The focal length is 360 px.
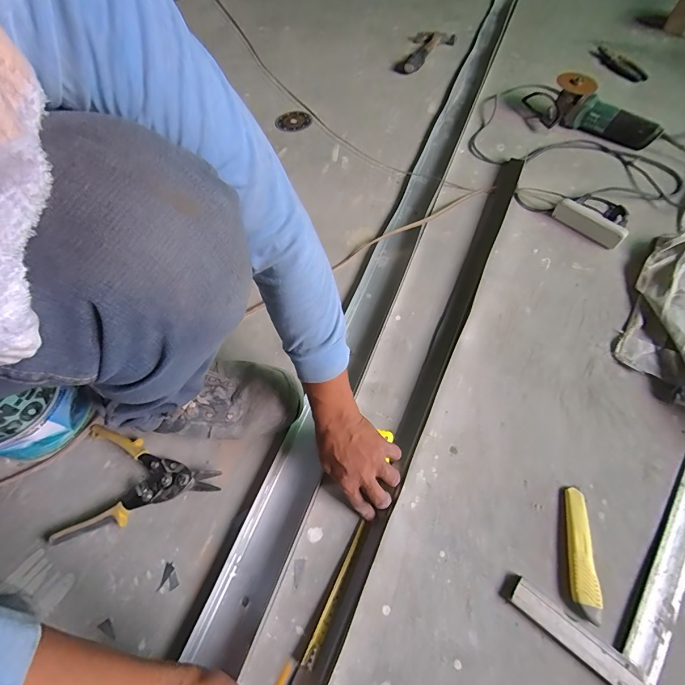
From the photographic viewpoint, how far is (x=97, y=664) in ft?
0.933

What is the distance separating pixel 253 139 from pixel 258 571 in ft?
1.698

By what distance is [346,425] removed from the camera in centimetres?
47.5

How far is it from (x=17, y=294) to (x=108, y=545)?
50.2 centimetres

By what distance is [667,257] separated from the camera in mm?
706

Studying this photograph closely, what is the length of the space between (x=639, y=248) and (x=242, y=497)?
90.8 centimetres

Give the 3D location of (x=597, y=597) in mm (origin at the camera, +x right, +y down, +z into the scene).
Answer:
(315, 315, 440)

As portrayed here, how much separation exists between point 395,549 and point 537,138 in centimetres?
108.9

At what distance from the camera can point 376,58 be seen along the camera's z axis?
1200 millimetres

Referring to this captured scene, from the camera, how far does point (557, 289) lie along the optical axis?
2.343ft

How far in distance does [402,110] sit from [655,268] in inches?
29.77

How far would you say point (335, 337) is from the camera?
16.25 inches

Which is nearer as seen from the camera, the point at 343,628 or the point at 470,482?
the point at 343,628

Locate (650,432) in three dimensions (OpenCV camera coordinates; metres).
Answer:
(0.480, 0.141, 0.556)

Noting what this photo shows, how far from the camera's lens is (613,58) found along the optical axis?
1.152m

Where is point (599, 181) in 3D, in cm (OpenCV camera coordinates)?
(64.0, -40.0, 88.7)

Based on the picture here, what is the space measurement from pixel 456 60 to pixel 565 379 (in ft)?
3.579

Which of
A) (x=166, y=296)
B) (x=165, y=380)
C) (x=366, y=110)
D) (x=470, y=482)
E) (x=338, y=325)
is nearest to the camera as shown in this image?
(x=166, y=296)

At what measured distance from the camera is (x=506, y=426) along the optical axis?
1.869ft

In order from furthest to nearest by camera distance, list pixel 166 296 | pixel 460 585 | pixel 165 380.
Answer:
pixel 460 585, pixel 165 380, pixel 166 296

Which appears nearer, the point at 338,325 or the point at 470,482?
the point at 338,325

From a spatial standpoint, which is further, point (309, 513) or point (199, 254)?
point (309, 513)

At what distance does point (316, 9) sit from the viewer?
148.5cm
